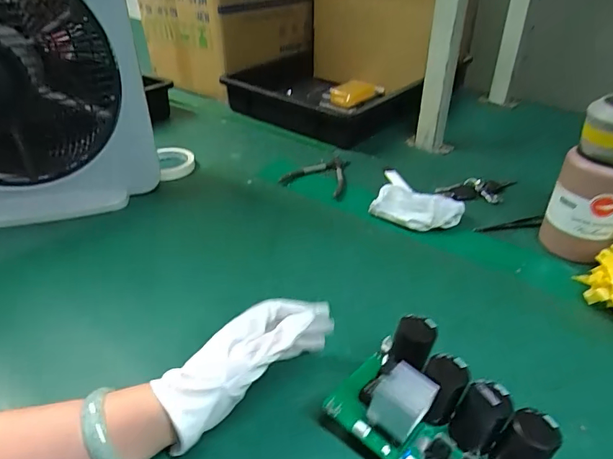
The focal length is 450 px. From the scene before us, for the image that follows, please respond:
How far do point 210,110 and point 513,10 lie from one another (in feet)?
2.27

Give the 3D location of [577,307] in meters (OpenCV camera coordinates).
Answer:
(0.312, 0.089, 0.518)

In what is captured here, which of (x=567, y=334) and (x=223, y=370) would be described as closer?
(x=223, y=370)

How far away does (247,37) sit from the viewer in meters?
1.02

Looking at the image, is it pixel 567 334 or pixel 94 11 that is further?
pixel 94 11

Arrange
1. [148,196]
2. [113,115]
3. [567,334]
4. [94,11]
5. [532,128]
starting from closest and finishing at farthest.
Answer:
[567,334]
[94,11]
[113,115]
[148,196]
[532,128]

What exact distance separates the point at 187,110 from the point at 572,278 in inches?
32.39

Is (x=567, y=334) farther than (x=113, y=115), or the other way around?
(x=113, y=115)

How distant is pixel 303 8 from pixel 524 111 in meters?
0.57

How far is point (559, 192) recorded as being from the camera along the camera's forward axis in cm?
58.0

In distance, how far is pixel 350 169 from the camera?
0.81 m

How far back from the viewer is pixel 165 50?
107.7 cm

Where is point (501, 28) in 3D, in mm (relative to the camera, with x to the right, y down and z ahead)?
(436, -448, 1006)

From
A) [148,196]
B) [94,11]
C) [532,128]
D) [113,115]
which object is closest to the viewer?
[94,11]

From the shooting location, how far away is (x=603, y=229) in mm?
562

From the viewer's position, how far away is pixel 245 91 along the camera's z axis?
0.94 metres

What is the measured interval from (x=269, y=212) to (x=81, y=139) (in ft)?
1.03

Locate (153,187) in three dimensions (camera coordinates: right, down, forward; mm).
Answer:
(-246, -67, 725)

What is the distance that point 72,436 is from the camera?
32.6 cm

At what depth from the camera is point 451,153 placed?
861mm

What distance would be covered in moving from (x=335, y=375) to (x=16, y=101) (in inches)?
21.93

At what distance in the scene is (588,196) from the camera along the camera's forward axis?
561mm

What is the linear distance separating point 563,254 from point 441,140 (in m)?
0.35
